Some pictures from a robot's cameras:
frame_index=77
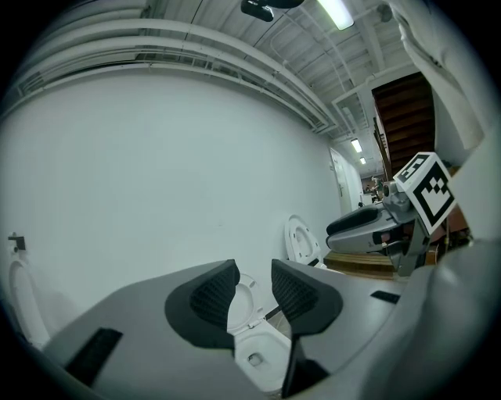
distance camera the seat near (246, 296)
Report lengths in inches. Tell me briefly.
Maybe 22.8 in.

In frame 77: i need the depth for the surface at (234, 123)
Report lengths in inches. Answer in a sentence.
It's about 40.5 in away.

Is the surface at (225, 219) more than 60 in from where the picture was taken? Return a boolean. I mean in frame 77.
false

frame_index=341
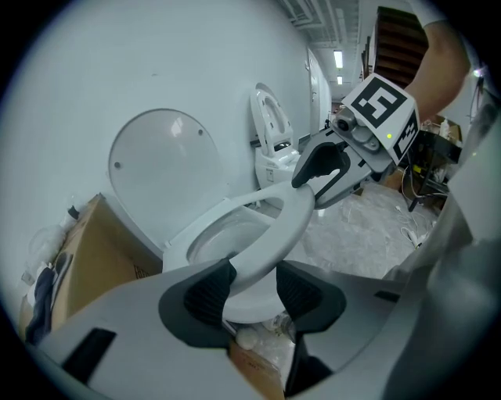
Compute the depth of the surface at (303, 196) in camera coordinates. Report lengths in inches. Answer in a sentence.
It's 7.1 in away.

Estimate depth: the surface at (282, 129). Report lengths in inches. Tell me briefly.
Maybe 34.4 in.

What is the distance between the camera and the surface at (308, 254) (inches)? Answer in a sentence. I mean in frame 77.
I'd say 41.0 in.

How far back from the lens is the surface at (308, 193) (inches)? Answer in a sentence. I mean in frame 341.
The surface at (308, 193) sits about 6.9 in away.

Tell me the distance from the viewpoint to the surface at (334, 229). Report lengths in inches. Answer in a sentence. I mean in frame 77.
The depth is 7.3 in.

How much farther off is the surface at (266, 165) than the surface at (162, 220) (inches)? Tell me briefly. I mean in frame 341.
Around 21.0 in, I think.

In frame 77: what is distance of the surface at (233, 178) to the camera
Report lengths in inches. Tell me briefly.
Roughly 36.9 in.

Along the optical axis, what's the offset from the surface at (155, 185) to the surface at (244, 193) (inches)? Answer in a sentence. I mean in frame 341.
The gap is 28.7 in.

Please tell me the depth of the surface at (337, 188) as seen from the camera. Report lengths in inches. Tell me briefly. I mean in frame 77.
Somewhere near 94.8 in.

